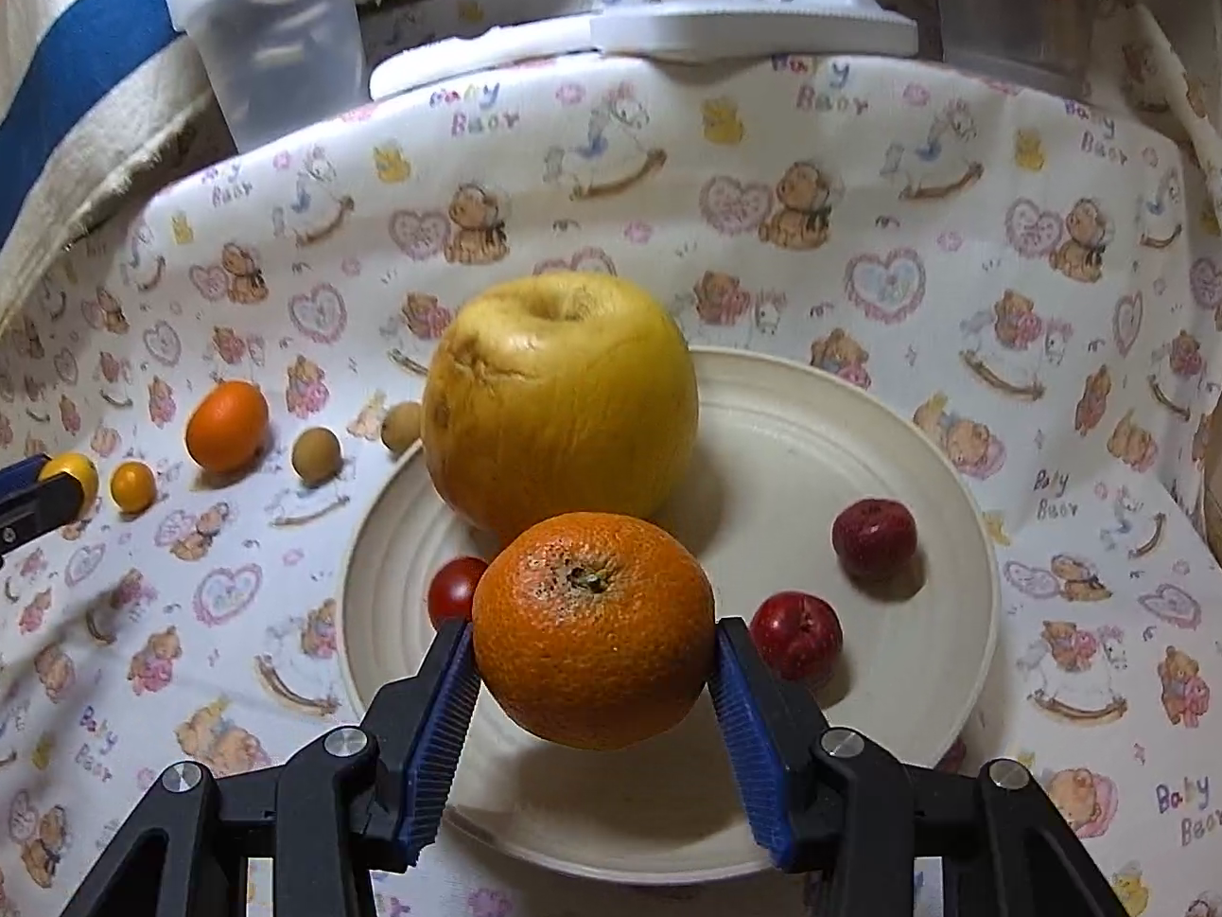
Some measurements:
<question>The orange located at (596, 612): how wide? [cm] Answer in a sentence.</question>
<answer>The real width of the orange located at (596, 612) is roughly 4.6 cm.</answer>
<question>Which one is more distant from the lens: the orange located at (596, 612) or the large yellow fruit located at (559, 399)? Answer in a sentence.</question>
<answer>Ranking the orange located at (596, 612) and the large yellow fruit located at (559, 399) by depth, the farther comes out as the large yellow fruit.</answer>
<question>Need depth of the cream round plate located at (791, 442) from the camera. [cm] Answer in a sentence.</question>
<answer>From the look of it, the cream round plate located at (791, 442) is 20.9 cm from the camera.</answer>
